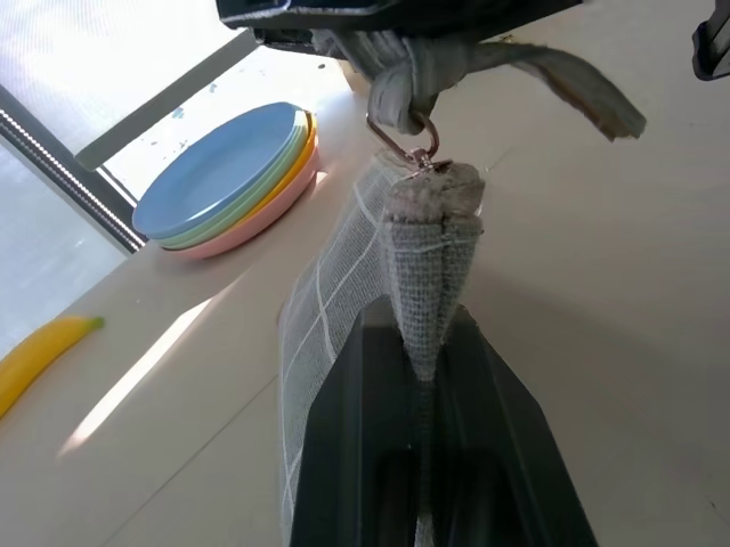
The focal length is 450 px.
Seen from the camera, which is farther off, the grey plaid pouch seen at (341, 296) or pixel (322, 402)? the grey plaid pouch seen at (341, 296)
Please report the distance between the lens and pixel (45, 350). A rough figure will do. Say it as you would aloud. forty-six centimetres
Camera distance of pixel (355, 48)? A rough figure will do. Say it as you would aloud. seven centimetres
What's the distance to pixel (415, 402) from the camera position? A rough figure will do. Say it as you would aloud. seven centimetres
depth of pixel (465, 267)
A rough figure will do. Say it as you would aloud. seven centimetres
